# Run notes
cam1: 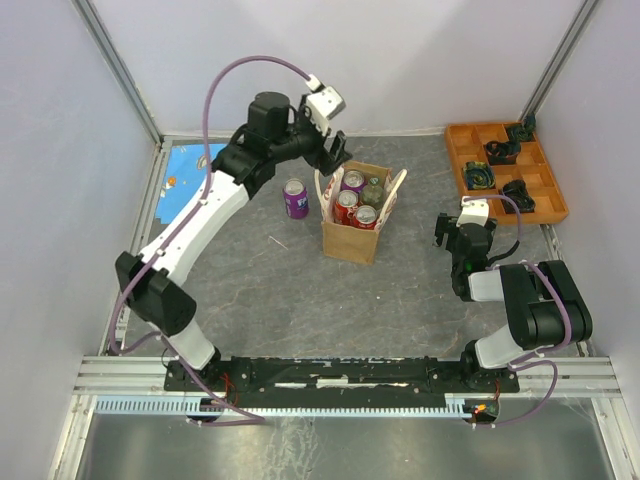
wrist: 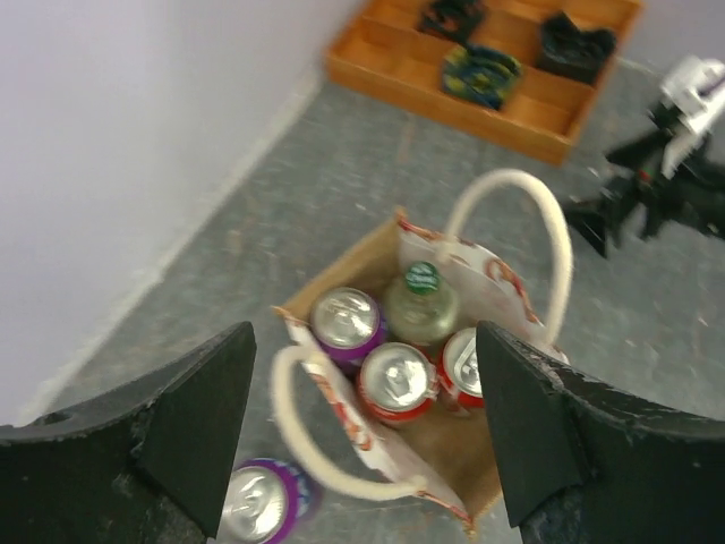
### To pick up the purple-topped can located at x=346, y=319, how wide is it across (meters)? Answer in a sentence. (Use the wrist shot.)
I'd say 0.060 meters.

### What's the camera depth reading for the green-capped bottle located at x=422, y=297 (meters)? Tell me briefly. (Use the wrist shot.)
About 0.331 meters from the camera.

